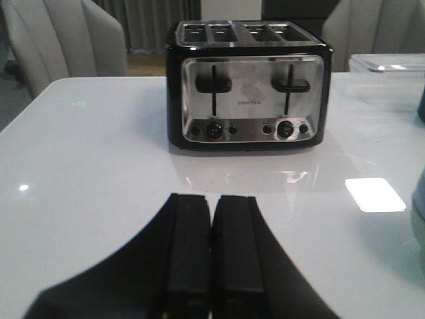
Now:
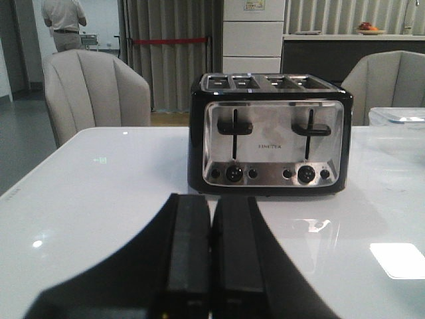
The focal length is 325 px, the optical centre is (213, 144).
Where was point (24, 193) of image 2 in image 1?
[0, 154]
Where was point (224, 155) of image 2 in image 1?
[204, 112]
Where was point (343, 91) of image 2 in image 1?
[324, 44]
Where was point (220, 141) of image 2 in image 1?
[199, 98]
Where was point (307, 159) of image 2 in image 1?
[286, 115]
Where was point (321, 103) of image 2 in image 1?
[301, 58]
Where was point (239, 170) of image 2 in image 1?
[219, 127]
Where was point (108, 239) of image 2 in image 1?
[91, 201]
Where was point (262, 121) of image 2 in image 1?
[241, 78]
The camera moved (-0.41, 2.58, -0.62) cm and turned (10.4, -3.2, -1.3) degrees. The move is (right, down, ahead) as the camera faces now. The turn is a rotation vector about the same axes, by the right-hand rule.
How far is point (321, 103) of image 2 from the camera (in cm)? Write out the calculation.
Same point in image 1: (301, 58)
Lens distortion: small
Without the rotation = (301, 58) rotated by (-10.4, 3.2, 1.3) degrees = (319, 120)
Shift in y = 120 − 103 = 17 px
Pixels from centre = 120 − 144 = -24 px
Depth = (focal length × move down − pixels from centre × move ahead) / shift = (325 × 2.58 − (-24) × (-0.62)) / 17 = (838.5 − 14.88) / 17 = 823.62 / 17 = 48.4 cm
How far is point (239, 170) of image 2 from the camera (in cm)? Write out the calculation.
Same point in image 1: (219, 127)
Lens distortion: small
Without the rotation = (219, 127) rotated by (-10.4, 3.2, 1.3) degrees = (237, 187)
Shift in y = 187 − 170 = 17 px
Pixels from centre = 187 − 144 = 43 px
Depth = (focal length × move down − pixels from centre × move ahead) / shift = (325 × 2.58 − 43 × (-0.62)) / 17 = (838.5 − (-26.66)) / 17 = 865.16 / 17 = 50.9 cm
